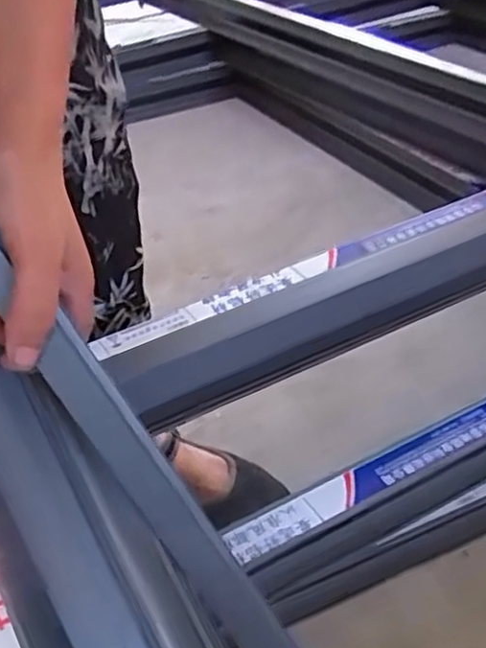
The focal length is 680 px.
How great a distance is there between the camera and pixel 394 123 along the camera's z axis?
4.064 feet

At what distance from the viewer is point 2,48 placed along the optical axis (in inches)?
13.16

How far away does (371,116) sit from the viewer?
1280mm

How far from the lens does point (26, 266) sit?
32.7cm

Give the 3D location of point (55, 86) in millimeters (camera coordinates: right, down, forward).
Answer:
(-97, -119, 344)

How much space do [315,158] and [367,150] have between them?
0.295 ft

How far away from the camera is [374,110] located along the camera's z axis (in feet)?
4.17

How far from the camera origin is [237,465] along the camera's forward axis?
2.221 ft

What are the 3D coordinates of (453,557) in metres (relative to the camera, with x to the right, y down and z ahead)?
(0.192, 0.221, 0.651)

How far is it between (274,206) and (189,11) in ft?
2.05

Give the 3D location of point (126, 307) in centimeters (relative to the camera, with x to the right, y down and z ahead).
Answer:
(-9.9, -1.2, 55.3)

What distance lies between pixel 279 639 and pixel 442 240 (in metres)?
0.77

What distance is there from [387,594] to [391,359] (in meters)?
0.35

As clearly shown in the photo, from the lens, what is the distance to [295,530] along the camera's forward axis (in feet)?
1.66

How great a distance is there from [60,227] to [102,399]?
93 mm

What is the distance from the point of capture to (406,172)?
3.962 feet

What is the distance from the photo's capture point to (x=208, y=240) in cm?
118.8

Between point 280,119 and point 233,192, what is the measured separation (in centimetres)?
23.8
